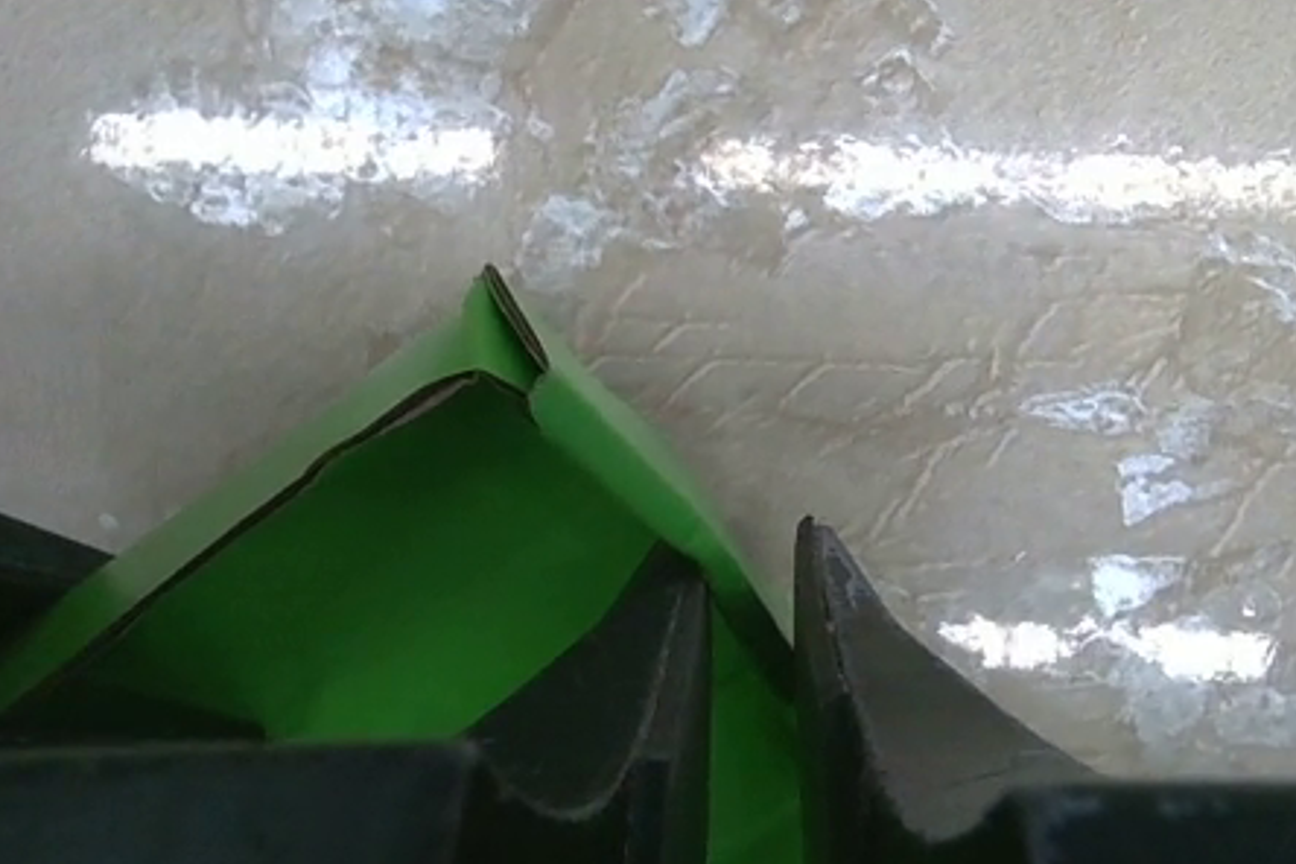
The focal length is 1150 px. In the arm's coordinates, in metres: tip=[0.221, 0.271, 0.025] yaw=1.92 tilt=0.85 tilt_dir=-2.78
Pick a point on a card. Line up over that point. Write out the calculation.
Card: pixel (392, 608)
Where the gripper would land: (758, 509)
Error right in the picture ≈ -0.056 m
Error up in the picture ≈ -0.016 m
Picture right, in the arm's axes = (cos(yaw), sin(yaw)) = (cos(1.92), sin(1.92)) = (-0.342, 0.940)
Picture up, in the arm's axes = (-sin(yaw), cos(yaw)) = (-0.940, -0.342)
Move = error right * picture right + error up * picture up = -0.056 * (-0.342, 0.940) + (-0.016) * (-0.940, -0.342) = (0.034, -0.047) m
New position = tip + move = (0.221, 0.271) + (0.034, -0.047) = (0.255, 0.224) m
Length of the move = sqrt(0.034^2 + (-0.047)^2) = 0.058 m
Lined up already (within 0.02 m)? 0.058 >= 0.02, so no
